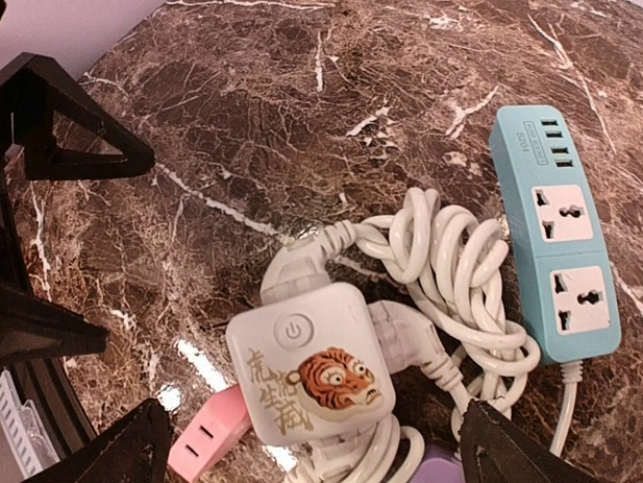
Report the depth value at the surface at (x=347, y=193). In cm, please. 23.5 cm
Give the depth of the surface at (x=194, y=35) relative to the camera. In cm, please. 35.5 cm
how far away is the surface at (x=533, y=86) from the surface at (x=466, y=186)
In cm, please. 11.8 cm
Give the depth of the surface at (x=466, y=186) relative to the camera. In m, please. 0.219 m
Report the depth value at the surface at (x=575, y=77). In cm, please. 23.0 cm
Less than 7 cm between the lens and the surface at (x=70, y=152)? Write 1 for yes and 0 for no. 0
